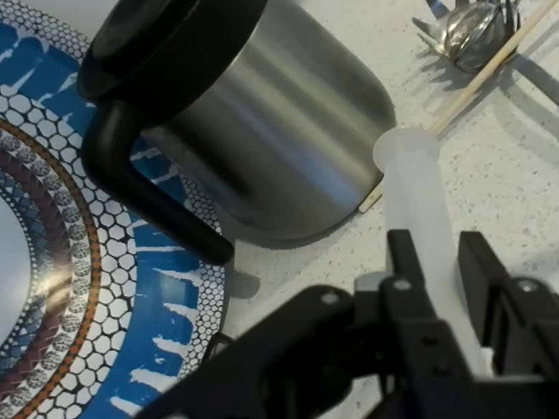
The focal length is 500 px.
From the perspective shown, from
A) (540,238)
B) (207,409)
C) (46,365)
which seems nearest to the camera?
(207,409)

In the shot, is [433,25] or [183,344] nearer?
[433,25]

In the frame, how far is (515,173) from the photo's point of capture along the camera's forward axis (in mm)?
288

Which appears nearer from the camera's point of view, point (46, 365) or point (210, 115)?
point (210, 115)

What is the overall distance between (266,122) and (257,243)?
0.465ft

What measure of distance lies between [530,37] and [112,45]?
0.888ft

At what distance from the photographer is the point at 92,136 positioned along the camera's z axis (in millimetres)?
287

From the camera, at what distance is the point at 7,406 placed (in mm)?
352

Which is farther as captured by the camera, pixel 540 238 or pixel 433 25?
pixel 433 25

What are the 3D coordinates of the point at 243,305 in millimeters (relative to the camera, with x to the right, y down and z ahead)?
(-27, 75, 397)

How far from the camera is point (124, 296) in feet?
1.268

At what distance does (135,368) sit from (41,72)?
0.766 ft

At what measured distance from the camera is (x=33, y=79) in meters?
0.403

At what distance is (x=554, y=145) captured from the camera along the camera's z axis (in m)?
0.278

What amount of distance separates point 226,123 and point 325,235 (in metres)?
0.119

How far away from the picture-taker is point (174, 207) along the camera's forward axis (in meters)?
0.314

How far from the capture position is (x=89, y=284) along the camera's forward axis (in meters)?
0.382

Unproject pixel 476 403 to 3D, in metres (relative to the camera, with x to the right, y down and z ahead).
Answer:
(0.031, 0.031, 0.075)

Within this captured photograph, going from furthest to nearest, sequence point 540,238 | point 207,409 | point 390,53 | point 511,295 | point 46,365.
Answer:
point 390,53
point 46,365
point 540,238
point 511,295
point 207,409

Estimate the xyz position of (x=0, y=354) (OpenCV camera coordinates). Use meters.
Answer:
(-0.183, 0.097, 0.357)

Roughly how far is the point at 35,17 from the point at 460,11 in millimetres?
313

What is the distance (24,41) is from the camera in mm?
406

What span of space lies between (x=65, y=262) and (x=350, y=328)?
1.028ft
